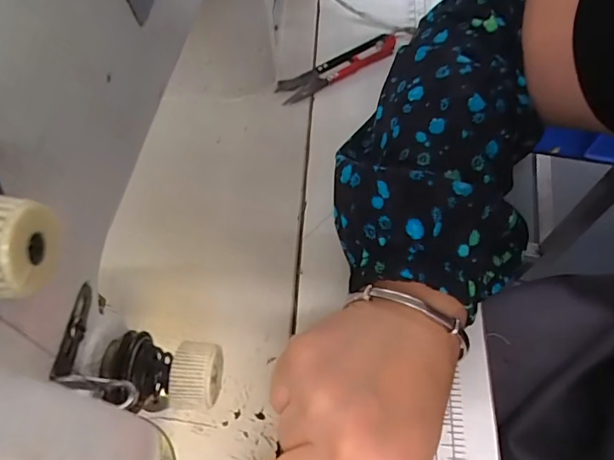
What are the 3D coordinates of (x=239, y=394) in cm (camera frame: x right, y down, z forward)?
(-3.8, 9.1, 26.2)

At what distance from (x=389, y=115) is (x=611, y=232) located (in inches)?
43.10

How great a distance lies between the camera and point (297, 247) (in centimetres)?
30.5

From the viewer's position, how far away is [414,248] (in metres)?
0.230

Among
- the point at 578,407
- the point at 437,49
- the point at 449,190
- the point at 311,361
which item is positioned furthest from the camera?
the point at 578,407

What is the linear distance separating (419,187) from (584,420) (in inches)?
11.33

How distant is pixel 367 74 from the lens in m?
0.371

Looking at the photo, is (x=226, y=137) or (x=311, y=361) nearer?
(x=311, y=361)

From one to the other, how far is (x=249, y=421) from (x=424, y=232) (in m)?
0.138

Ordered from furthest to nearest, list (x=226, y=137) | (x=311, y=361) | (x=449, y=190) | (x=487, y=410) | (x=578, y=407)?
(x=578, y=407) > (x=226, y=137) > (x=487, y=410) > (x=449, y=190) > (x=311, y=361)

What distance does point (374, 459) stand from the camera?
17.9 cm

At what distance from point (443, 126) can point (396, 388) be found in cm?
14.4

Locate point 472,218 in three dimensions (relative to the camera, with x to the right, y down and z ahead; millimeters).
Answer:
(83, -6, 235)

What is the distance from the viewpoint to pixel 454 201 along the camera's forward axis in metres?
0.229

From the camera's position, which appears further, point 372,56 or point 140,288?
point 372,56

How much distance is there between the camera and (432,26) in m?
0.301

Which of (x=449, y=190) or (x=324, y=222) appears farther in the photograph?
(x=324, y=222)

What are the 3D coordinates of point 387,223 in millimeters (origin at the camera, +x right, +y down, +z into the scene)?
(42, -3, 241)

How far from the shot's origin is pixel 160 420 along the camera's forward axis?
10.07 inches

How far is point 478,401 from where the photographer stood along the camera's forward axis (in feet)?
0.839

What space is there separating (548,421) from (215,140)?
35.0cm

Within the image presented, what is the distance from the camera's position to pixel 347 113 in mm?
355
